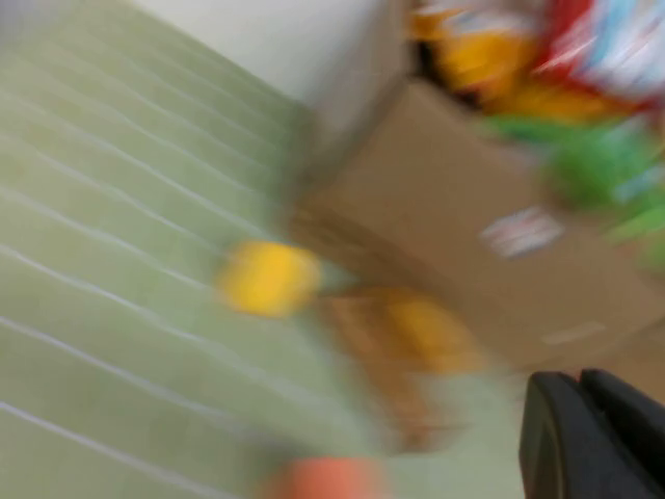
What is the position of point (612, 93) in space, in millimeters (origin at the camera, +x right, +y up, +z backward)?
(193, 110, -434)

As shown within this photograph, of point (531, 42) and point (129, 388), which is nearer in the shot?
point (129, 388)

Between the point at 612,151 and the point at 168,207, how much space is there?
0.30 m

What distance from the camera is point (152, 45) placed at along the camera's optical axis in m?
0.54

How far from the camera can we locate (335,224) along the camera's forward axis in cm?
44.6

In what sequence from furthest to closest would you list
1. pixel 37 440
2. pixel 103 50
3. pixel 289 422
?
pixel 103 50
pixel 289 422
pixel 37 440

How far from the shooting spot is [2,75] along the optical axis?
0.41 metres

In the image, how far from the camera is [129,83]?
48.5cm

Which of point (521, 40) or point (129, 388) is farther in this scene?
point (521, 40)

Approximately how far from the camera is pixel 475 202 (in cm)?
42.9

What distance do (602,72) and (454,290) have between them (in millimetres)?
185

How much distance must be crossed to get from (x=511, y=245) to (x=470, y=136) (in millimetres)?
97

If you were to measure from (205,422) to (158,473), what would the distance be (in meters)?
0.04

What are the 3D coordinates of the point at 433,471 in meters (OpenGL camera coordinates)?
(0.066, -0.145, -0.414)

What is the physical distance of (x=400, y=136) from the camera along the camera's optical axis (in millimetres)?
400

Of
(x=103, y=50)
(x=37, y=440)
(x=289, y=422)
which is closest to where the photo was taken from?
(x=37, y=440)

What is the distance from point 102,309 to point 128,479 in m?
0.09

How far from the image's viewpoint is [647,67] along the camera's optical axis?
0.43 m

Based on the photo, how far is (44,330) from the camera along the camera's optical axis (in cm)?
30.2

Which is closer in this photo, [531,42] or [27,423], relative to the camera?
[27,423]

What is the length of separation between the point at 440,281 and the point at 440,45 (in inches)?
6.76

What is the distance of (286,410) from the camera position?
14.37 inches

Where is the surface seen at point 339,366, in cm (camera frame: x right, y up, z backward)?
(0.4, -7.7, -41.6)
